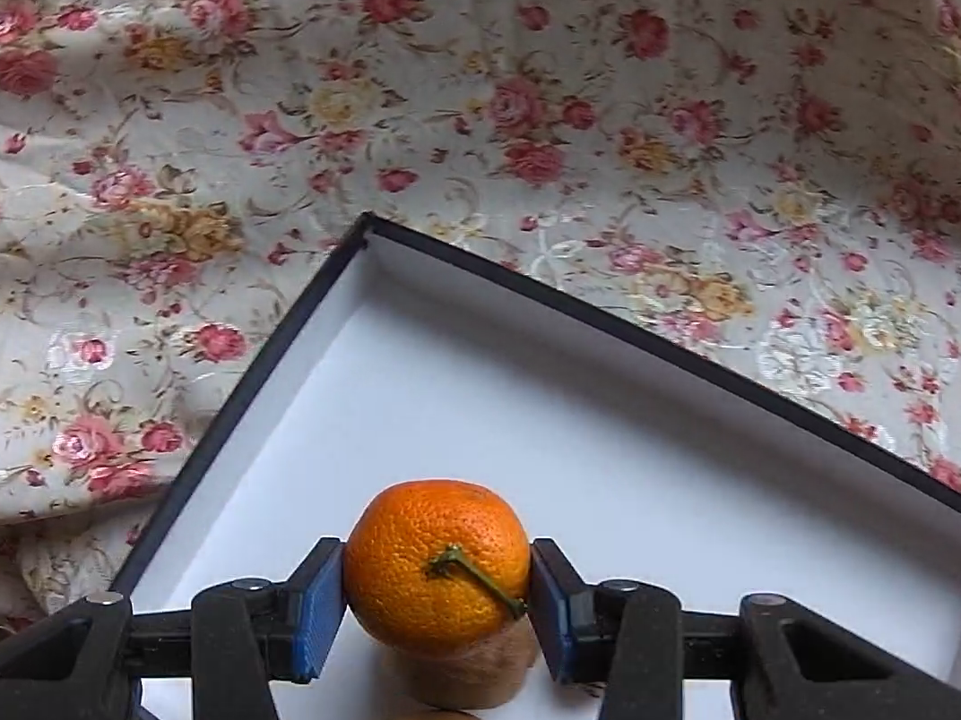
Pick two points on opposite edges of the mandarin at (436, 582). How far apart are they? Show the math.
Physical size ≈ 3.7 cm
Endpoints: (436, 480), (436, 656)
Size in pixels = 656 - 480 = 176 px
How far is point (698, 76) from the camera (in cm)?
28.8
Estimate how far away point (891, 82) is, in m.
0.268
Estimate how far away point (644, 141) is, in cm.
30.5
